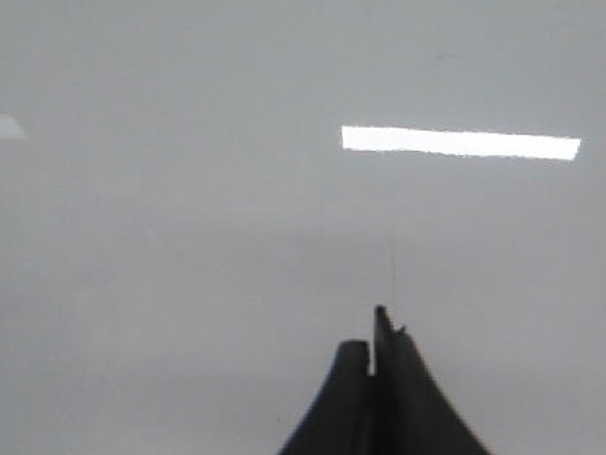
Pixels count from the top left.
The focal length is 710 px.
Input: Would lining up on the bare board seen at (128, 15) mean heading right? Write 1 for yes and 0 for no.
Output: 0
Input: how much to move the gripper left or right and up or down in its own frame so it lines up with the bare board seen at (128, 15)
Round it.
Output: left 11 cm, up 4 cm
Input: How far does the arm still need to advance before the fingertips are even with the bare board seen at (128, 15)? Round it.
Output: 23 cm
